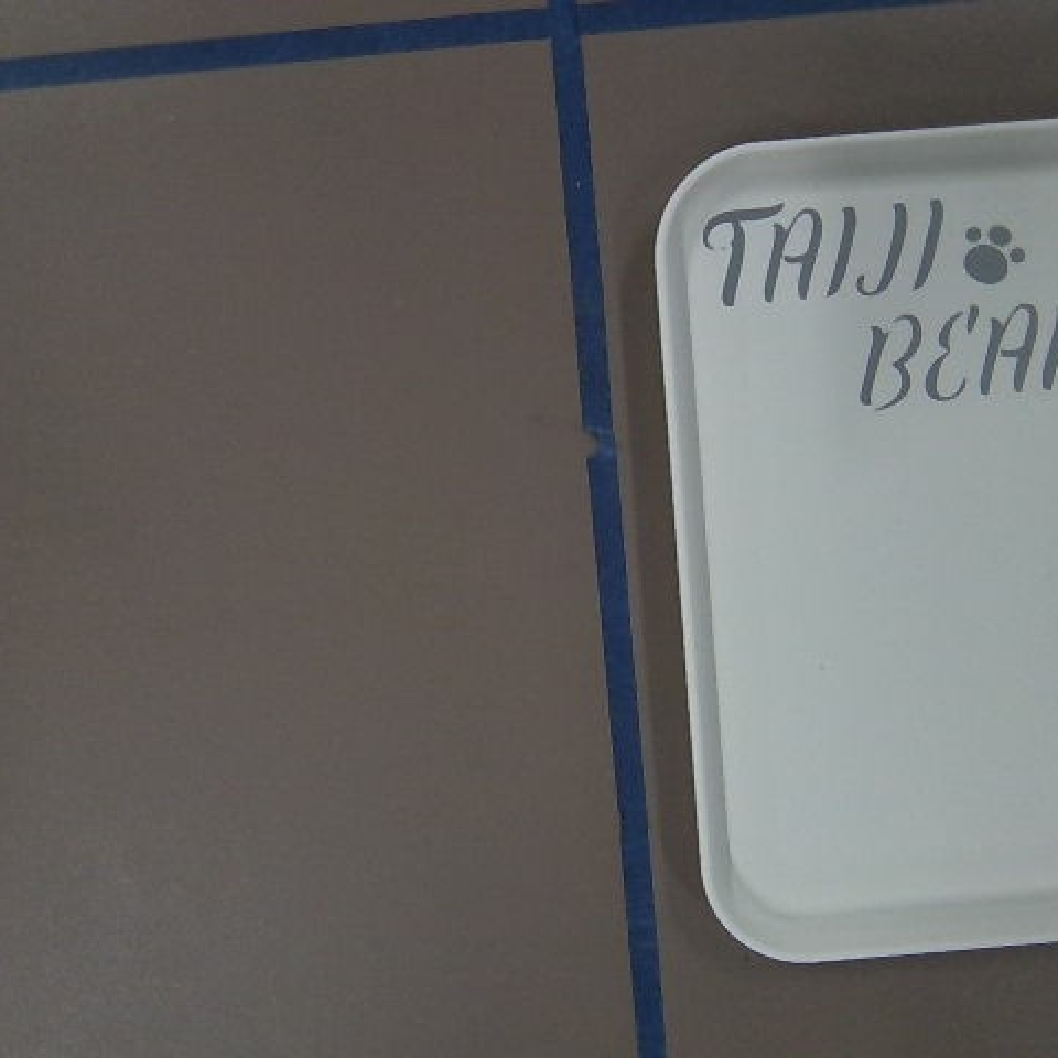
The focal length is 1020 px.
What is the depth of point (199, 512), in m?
0.341
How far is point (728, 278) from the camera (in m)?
0.333
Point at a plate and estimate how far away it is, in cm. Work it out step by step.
Location: (979, 576)
Edge pixels: (945, 130), (1006, 947)
Apparent size = sqrt((1006 - 945)^2 + (947 - 130)^2) = 819 px
True size: about 27.0 cm
Distance from the camera = focal length * true size / apparent size = 1020 * 27.0 / 819 = 33.6 cm
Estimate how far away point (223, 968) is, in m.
0.352
